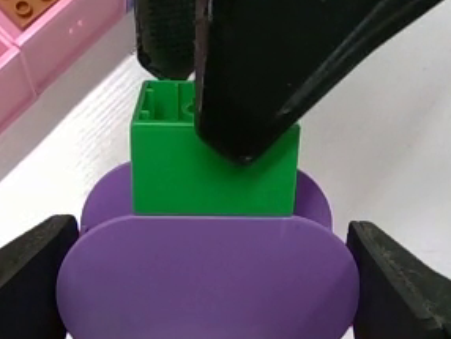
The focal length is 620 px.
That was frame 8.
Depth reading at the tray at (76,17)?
31.8 centimetres
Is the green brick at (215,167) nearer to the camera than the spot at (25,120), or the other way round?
the green brick at (215,167)
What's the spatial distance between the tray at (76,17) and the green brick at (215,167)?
22.7 centimetres
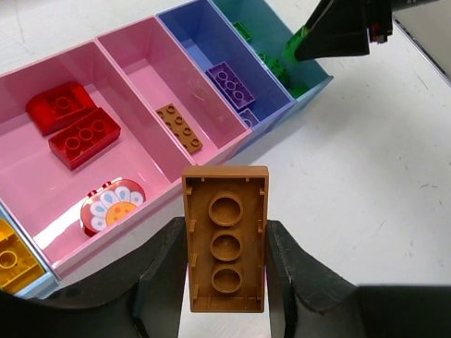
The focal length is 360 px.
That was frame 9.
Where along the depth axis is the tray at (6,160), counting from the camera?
35.9 centimetres
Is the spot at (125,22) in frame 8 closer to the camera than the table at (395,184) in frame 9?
yep
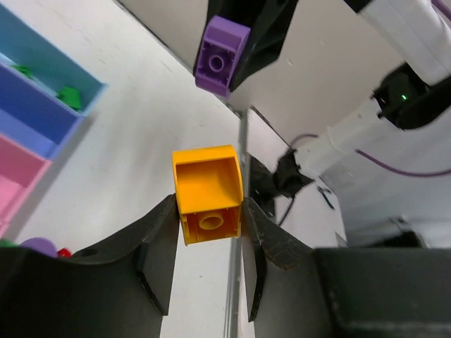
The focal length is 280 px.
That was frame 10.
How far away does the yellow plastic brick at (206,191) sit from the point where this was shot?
13.7 centimetres
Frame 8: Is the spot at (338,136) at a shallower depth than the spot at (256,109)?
nope
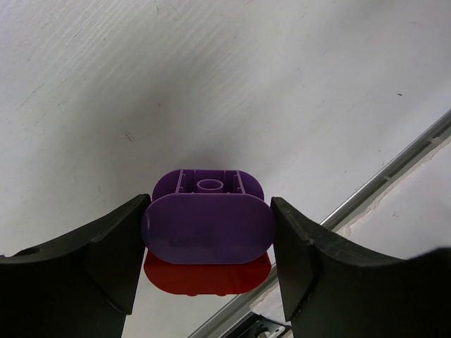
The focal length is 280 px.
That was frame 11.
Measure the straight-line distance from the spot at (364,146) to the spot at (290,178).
7.7 centimetres
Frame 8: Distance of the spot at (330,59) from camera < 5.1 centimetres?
nope
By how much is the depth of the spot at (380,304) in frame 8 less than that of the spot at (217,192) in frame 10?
2.5 centimetres
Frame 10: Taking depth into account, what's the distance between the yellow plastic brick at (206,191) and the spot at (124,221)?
30.3 centimetres
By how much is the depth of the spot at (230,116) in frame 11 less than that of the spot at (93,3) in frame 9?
29.2 centimetres
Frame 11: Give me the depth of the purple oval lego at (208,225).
11.5 centimetres
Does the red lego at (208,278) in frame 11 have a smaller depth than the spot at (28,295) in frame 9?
yep
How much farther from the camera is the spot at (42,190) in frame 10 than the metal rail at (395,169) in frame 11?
5.5 centimetres
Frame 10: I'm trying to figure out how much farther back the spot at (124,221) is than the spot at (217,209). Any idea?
25.8 centimetres
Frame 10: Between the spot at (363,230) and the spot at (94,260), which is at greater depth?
the spot at (363,230)
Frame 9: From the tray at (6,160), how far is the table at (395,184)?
48.9 centimetres
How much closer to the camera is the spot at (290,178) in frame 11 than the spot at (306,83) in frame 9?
25.0 centimetres
